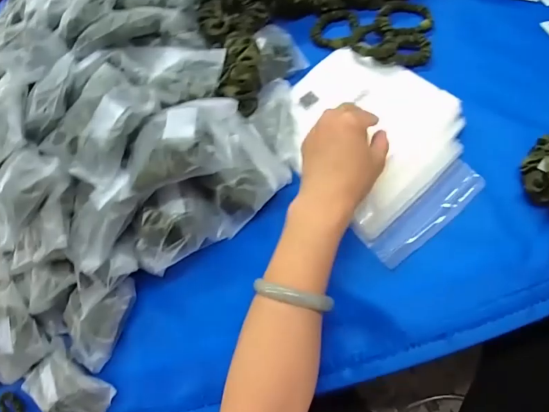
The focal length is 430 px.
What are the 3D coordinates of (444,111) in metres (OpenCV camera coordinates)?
(0.189, -0.111, 0.446)

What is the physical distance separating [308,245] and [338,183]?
2.32 inches

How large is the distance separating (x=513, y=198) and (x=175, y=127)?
0.356 metres

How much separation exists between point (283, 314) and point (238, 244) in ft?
0.505

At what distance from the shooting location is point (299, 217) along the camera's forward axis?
36.4cm

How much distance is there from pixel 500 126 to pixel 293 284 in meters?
0.289

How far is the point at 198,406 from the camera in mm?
429

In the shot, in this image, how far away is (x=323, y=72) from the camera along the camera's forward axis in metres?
0.531

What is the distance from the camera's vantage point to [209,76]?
19.37 inches

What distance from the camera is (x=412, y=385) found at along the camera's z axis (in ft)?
3.316

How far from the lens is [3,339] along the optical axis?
0.467 metres

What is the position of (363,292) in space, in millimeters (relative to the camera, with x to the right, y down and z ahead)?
(89, 85, 410)

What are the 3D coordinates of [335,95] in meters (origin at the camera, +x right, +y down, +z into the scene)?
(0.075, -0.138, 0.510)

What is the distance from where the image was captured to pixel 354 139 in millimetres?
368

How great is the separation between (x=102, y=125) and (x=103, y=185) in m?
0.065

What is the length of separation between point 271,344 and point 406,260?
0.168 meters

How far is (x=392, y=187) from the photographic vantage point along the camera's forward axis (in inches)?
17.07

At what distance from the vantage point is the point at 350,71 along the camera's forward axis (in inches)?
20.49
